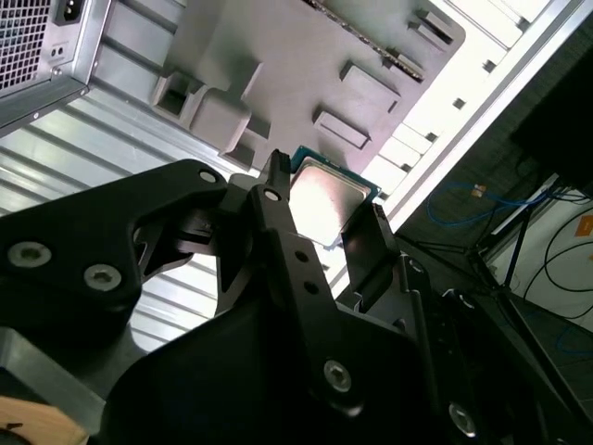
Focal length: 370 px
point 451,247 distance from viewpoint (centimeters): 147
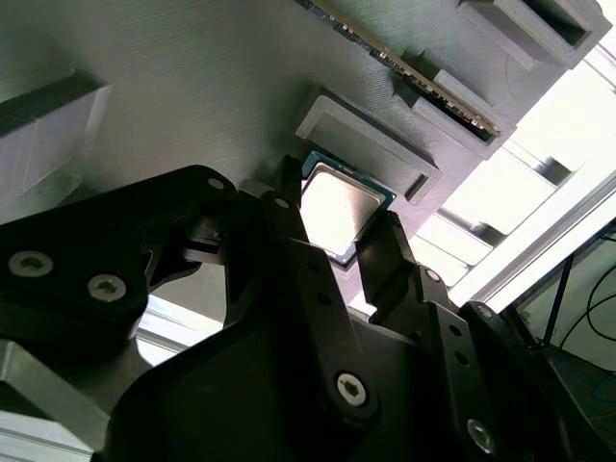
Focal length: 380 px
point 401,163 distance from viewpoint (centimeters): 15
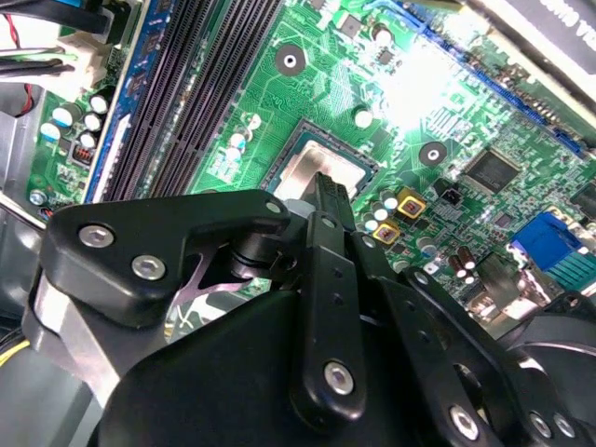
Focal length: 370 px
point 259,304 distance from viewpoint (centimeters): 8
